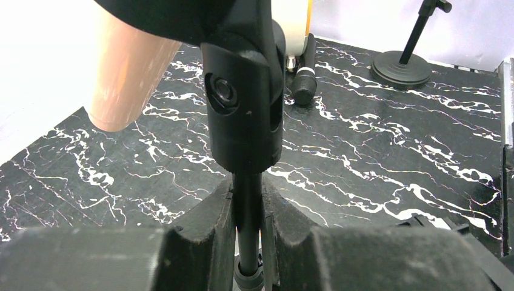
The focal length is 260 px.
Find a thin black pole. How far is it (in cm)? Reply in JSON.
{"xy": [422, 20], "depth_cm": 44.8}
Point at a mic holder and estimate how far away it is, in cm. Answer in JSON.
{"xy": [400, 69], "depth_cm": 52.0}
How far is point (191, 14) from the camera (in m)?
0.07
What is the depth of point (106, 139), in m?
0.46
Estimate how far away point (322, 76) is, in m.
0.54
